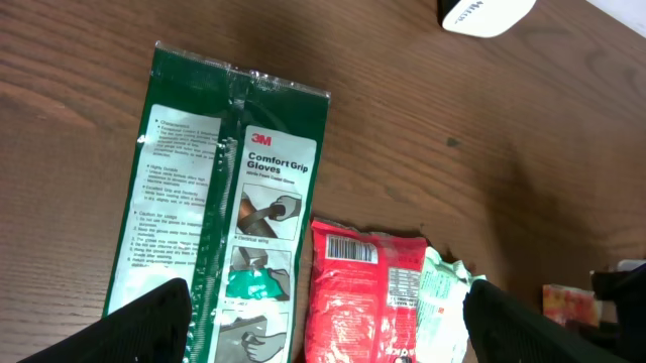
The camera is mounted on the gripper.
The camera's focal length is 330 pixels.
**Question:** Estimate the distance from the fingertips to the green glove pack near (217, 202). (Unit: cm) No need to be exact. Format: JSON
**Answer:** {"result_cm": 17}

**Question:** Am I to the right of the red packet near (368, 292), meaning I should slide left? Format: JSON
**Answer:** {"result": false}

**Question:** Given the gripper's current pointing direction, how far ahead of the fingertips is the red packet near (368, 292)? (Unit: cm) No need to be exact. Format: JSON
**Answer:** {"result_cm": 12}

